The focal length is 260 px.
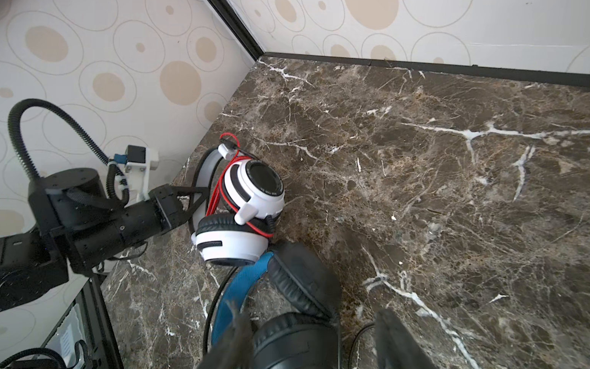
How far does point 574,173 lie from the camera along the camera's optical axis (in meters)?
0.255

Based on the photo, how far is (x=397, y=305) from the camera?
0.301 metres

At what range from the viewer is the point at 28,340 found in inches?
26.87

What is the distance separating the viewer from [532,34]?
310 mm

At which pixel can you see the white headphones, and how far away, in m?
(247, 205), 0.348 m

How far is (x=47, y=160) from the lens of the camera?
0.590 m

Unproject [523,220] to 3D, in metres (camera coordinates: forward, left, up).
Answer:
(0.264, -0.253, -0.037)

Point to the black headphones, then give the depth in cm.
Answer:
(293, 347), 25.3 cm

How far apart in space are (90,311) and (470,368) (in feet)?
2.523

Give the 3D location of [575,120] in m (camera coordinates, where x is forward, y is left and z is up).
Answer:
(0.272, -0.329, 0.070)

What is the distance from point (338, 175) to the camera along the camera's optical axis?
424 mm

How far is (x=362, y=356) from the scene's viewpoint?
30.0 cm

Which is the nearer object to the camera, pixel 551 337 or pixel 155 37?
pixel 551 337

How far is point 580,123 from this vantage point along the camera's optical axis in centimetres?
26.9

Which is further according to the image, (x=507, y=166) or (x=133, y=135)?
(x=133, y=135)

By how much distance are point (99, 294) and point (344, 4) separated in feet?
2.679

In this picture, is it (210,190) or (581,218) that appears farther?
(210,190)

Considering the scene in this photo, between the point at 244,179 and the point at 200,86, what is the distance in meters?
0.496

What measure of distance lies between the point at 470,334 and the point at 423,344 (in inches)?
1.90
